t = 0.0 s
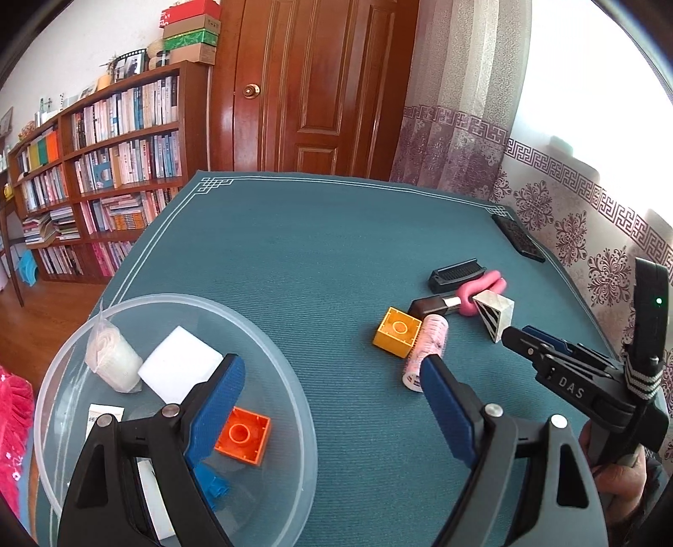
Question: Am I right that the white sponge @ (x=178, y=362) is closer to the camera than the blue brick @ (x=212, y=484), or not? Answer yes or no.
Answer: no

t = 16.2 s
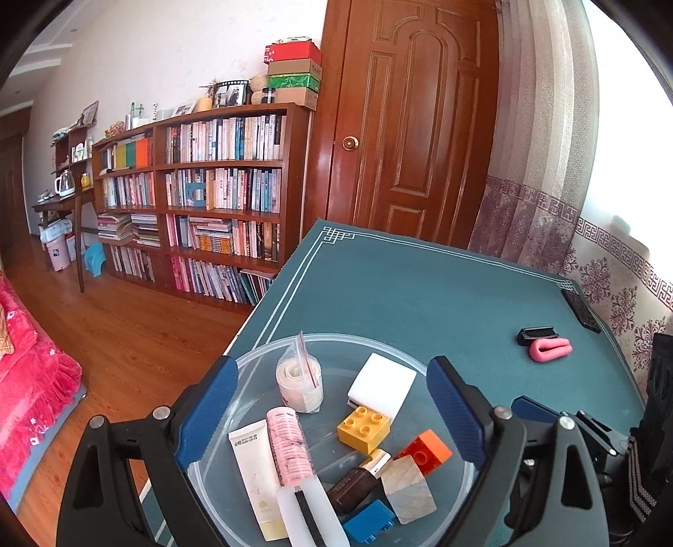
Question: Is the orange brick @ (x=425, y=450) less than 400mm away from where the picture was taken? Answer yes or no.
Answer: yes

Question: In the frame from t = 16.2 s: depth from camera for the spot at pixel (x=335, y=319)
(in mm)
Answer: about 332mm

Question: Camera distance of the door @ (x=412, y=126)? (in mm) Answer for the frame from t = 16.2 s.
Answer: about 957mm

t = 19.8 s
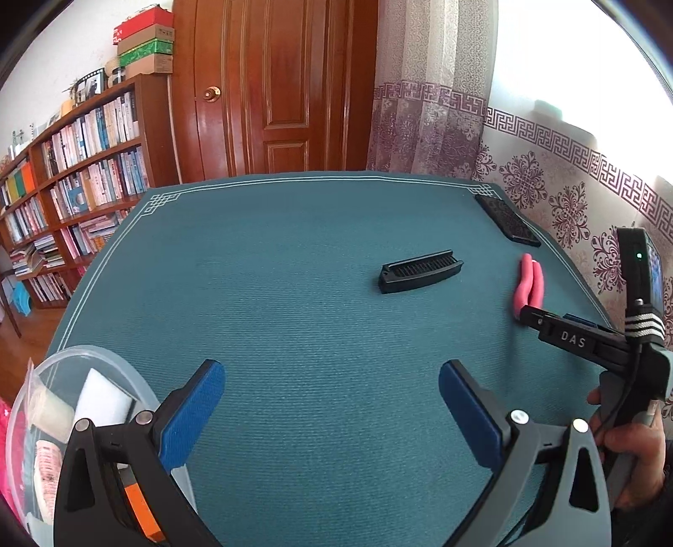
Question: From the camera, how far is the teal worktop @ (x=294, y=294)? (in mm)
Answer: about 232mm

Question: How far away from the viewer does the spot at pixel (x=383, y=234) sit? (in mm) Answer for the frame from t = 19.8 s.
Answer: about 310mm

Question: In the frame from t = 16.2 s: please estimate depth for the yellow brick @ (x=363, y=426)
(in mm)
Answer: about 177mm

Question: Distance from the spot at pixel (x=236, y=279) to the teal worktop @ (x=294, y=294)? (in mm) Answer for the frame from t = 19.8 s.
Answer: about 63mm

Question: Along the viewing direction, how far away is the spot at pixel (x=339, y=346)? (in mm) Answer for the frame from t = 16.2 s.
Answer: about 250mm

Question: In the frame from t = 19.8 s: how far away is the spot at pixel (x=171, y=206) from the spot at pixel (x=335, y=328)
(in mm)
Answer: about 359mm

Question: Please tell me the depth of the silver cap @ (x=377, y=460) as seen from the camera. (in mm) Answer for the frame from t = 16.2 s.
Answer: about 160mm

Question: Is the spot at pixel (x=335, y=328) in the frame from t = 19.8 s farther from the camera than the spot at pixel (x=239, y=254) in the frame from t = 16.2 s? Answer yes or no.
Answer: no

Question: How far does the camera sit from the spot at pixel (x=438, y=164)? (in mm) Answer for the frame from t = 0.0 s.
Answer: about 578mm

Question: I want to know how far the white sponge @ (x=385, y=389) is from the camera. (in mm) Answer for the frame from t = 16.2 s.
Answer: about 212mm

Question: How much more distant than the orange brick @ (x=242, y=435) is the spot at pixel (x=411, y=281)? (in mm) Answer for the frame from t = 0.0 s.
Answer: about 158mm

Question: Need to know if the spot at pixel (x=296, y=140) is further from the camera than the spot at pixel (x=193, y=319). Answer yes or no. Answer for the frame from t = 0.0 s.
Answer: yes

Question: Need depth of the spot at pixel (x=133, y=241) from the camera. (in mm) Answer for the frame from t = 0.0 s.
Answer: about 1039mm

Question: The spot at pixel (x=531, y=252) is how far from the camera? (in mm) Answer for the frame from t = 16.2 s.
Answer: about 562mm

